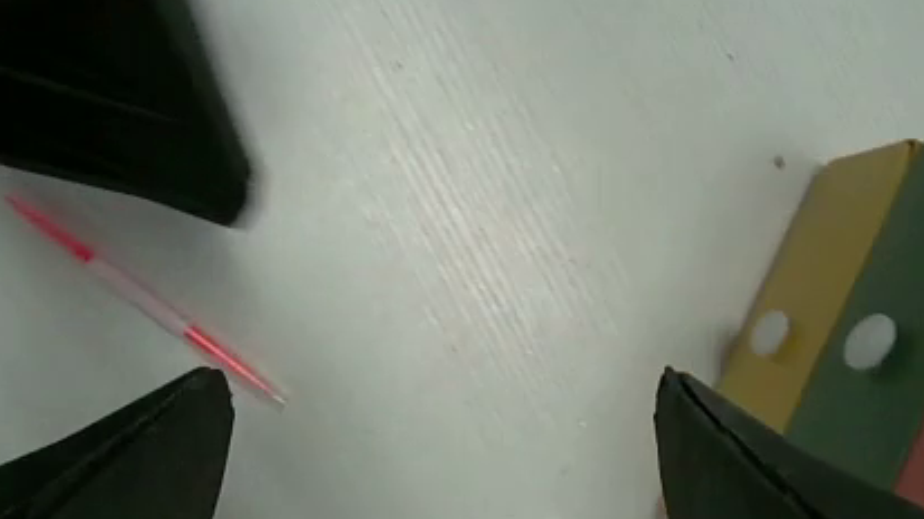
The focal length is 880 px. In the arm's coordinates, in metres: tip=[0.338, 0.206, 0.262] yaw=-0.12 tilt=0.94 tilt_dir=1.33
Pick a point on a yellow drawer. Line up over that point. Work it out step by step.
Yellow drawer: at (849, 197)
Where the gripper would land: (379, 354)
Offset right in the image ≈ 0.202 m
Offset up in the image ≈ 0.070 m
Image right, in the arm's axes = (cos(yaw), sin(yaw)) = (cos(-0.12), sin(-0.12)) = (0.993, -0.120)
Image up, in the arm's axes = (-sin(yaw), cos(yaw)) = (0.120, 0.993)
Move = offset right * image right + offset up * image up = 0.202 * (0.993, -0.120) + 0.070 * (0.120, 0.993) = (0.209, 0.045) m
Target = tip + move = (0.338, 0.206) + (0.209, 0.045) = (0.547, 0.251) m
Length of the move = sqrt(0.209^2 + 0.045^2) = 0.214 m
Lined up already (within 0.02 m)? 0.214 >= 0.02, so no
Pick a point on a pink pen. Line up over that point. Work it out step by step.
Pink pen: at (128, 287)
Where the gripper would land: (379, 354)
Offset right in the image ≈ -0.107 m
Offset up in the image ≈ 0.028 m
Image right, in the arm's axes = (cos(yaw), sin(yaw)) = (cos(-0.12), sin(-0.12)) = (0.993, -0.120)
Image up, in the arm's axes = (-sin(yaw), cos(yaw)) = (0.120, 0.993)
Move = offset right * image right + offset up * image up = -0.107 * (0.993, -0.120) + 0.028 * (0.120, 0.993) = (-0.103, 0.041) m
Target = tip + move = (0.338, 0.206) + (-0.103, 0.041) = (0.235, 0.247) m
Length of the move = sqrt((-0.103)^2 + 0.041^2) = 0.111 m
Lined up already (within 0.02 m)? 0.111 >= 0.02, so no
